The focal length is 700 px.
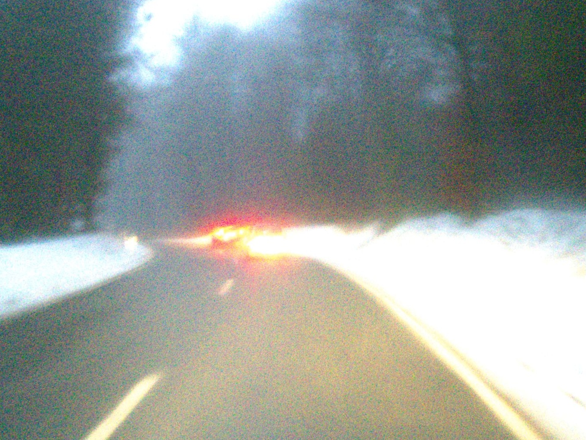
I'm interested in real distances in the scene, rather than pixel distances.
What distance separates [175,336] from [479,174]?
15.1 metres

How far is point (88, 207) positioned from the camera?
41.8 metres

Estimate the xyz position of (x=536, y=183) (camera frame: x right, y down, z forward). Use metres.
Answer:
(8.87, -1.25, 25.15)

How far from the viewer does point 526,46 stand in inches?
614

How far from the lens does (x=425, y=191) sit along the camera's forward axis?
29431 mm

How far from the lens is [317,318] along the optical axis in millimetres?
10650

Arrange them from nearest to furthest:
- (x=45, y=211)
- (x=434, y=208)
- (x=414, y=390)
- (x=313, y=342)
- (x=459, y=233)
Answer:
(x=414, y=390), (x=313, y=342), (x=459, y=233), (x=434, y=208), (x=45, y=211)

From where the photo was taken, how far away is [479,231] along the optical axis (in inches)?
773

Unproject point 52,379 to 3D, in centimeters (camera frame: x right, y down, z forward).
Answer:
(-223, 141, 672)

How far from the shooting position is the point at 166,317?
11271mm

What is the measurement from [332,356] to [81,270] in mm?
14894

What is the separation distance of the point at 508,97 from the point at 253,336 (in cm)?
1929

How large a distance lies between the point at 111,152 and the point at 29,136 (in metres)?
11.2

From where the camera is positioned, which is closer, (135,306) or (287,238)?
(135,306)

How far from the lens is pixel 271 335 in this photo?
30.7 ft

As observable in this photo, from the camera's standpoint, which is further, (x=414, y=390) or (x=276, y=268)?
(x=276, y=268)

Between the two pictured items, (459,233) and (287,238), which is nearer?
(459,233)

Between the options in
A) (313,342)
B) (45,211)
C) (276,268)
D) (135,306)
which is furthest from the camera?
(45,211)

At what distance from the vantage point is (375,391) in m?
6.32

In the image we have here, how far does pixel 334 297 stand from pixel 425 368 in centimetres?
678

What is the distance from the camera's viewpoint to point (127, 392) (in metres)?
6.30

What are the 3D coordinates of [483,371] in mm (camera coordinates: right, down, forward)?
(1890, 1430, 6883)

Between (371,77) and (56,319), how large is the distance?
17.9 meters
